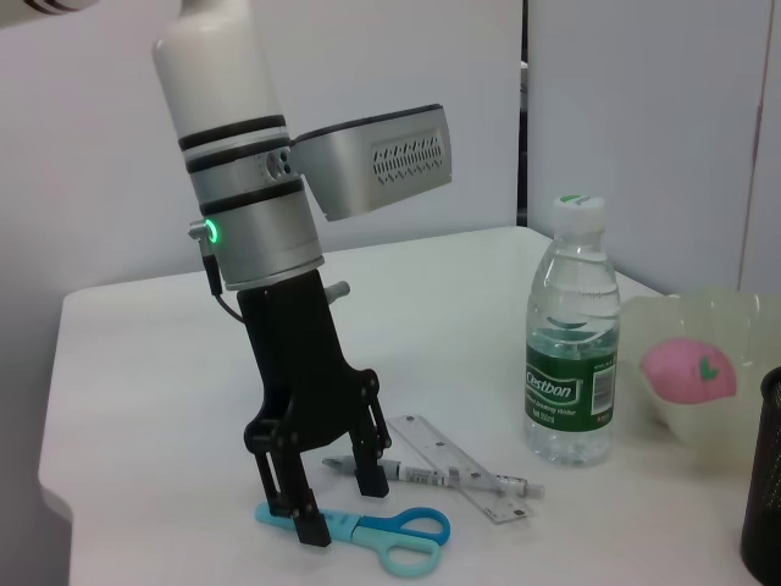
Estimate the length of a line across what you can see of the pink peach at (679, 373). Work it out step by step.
True size ≈ 5.7 cm
Endpoints: (649, 381), (728, 361)
Size in pixels = √((728 - 649)² + (381 - 361)²) = 81 px
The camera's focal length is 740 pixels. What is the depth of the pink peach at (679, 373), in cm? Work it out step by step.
Distance = focal length · true size / size in pixels = 740 · 5.7 / 81 = 52.1 cm
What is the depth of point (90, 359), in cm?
69.2
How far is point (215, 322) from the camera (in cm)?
76.5
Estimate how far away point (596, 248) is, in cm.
46.5
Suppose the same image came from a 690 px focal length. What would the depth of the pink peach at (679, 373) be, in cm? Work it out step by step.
Distance = focal length · true size / size in pixels = 690 · 5.7 / 81 = 48.6 cm
